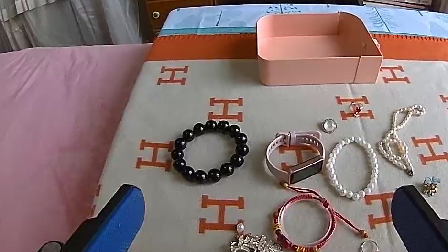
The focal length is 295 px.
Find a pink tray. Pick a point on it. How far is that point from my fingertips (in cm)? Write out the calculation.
Where the fingertips would meet: pixel (263, 180), depth ≈ 13.1 cm
Pink tray: pixel (317, 65), depth ≈ 39.7 cm
Forward = object depth - fingertip depth = 39.7 - 13.1 = 26.6 cm
Right of the fingertips ≈ 7.2 cm
Down from the fingertips ≈ -8.7 cm
Total distance = sqrt(forward^2 + right^2 + down^2) = sqrt(26.6^2 + 7.2^2 + (-8.7)^2) = 28.9 cm
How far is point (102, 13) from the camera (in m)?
1.177
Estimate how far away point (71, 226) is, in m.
0.384
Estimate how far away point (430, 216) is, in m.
0.082
